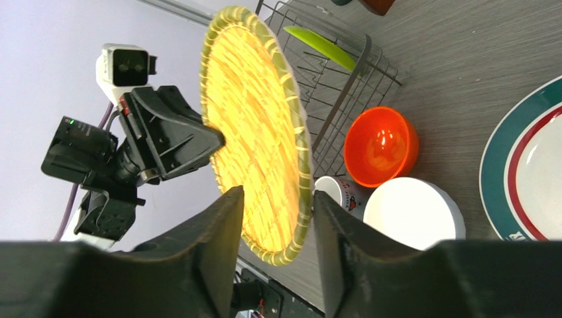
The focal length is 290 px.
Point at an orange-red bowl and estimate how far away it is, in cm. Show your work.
Pixel: (381, 147)
Opposite edges: (344, 159), (415, 130)
Size in pixels = √((415 − 344)² + (159 − 130)²) = 77 px
True size ≈ 11.1 cm
Distance from the camera = focal length × true size / size in pixels = 290 × 11.1 / 77 = 41.8 cm
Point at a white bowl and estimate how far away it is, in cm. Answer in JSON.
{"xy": [412, 212], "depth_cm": 33.7}
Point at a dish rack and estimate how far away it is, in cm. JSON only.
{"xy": [323, 84], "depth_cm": 59.4}
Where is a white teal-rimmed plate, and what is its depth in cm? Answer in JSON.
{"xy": [521, 157], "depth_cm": 28.6}
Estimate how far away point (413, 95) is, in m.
0.42
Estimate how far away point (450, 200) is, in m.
0.30
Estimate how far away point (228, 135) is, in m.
0.26
